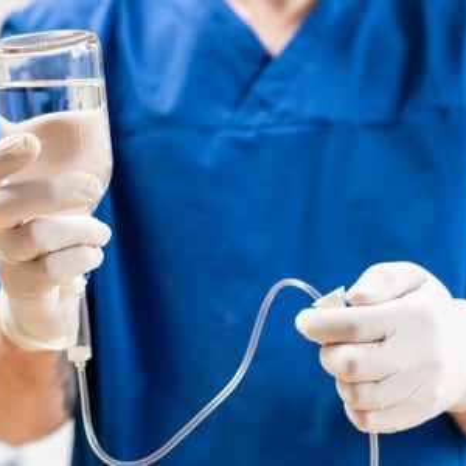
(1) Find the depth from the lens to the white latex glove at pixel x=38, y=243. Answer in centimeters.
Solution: 121.2 cm
